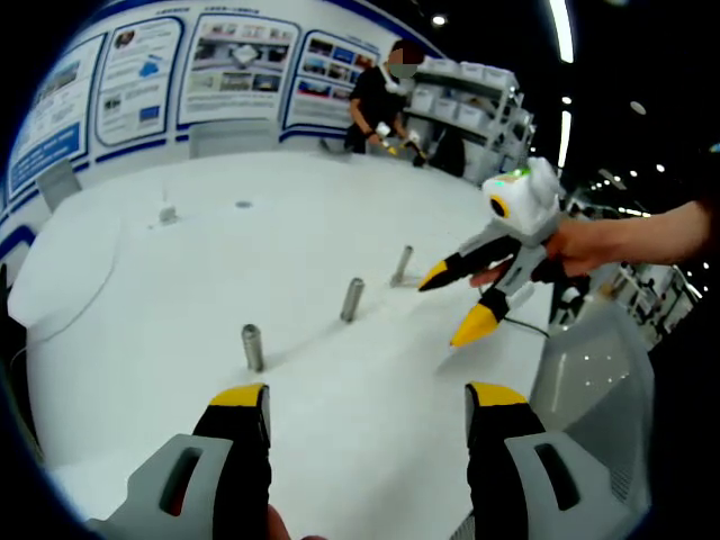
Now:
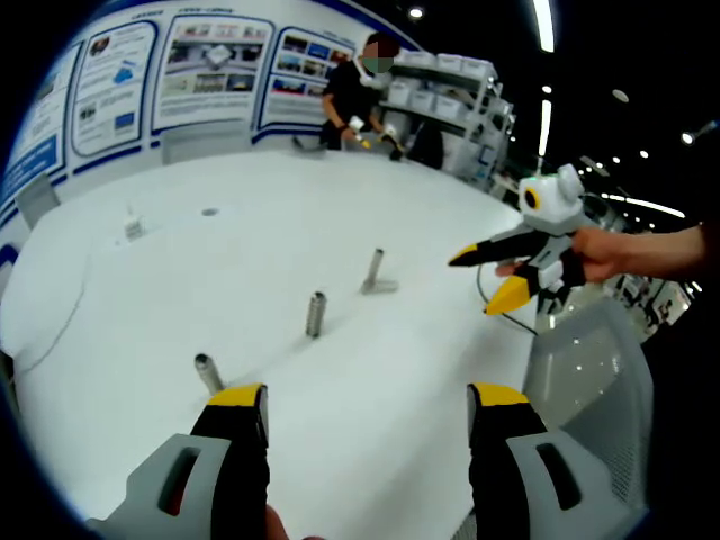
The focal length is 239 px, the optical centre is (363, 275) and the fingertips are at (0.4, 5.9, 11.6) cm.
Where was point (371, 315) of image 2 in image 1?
[399, 306]
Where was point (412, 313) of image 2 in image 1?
[436, 306]
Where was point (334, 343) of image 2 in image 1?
[365, 330]
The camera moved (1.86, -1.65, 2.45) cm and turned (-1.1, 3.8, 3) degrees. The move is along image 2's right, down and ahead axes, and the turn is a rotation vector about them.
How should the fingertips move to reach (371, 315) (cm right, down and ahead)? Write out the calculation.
Same point in image 1: (399, 306)
Lens distortion: small
Corrected for the turn = (399, 306) rotated by (1.1, -3.8, -3) degrees = (384, 300)
Shift in y = 300 − 315 = -15 px
Pixels from centre = 300 − 275 = 25 px
Depth = (focal length × move down − pixels from centre × move ahead) / shift = (239 × (-1.65) − 25 × 2.45) / (-15) = (-394.35 − 61.25) / (-15) = -455.6 / (-15) = 30.4 cm
Right of the camera = (x − centre x) × depth / focal length = (371 − 363) × 30.4 / 239 = 1.0 cm
Down from the camera = (y − centre y) × depth / focal length = (315 − 275) × 30.4 / 239 = 5.1 cm
From the fingertips = (right, down, depth) − fingertips = (1.0, 5.1, 30.4) − (0.4, 5.9, 11.6) = (0.6, -0.8, 18.8) cm
Between the fingers? no
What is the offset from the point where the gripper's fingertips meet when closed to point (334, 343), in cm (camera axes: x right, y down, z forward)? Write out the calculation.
Same point in image 1: (365, 330)
Lens distortion: too large to triangulate
Depth by eye ≈ 24.8 cm
Right of the camera ≈ -3.1 cm
Down from the camera ≈ 7.3 cm
From the fingertips = (right, down, depth) − fingertips = (-3.1, 7.3, 24.8) − (0.4, 5.9, 11.6) = (-3.5, 1.4, 13.2) cm
Between the fingers? no
